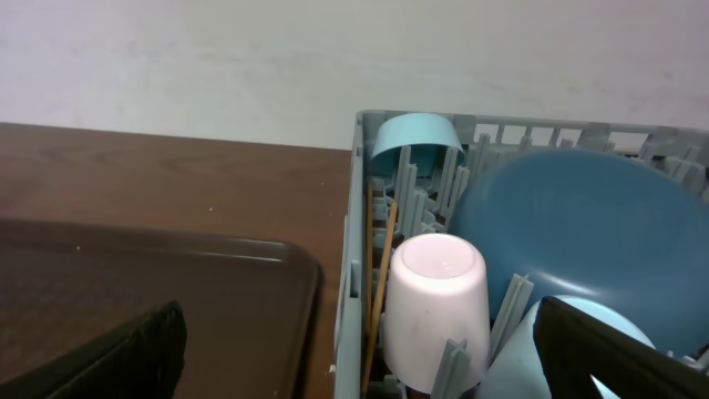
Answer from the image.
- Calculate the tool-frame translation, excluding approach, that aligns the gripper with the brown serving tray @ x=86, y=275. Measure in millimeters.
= 249 to the left; 133 down
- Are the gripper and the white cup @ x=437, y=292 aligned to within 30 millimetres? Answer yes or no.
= No.
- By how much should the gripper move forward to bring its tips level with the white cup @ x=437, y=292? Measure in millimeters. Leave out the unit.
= 86
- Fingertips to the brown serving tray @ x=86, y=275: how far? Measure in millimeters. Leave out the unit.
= 346
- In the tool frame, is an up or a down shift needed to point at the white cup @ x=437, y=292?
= down
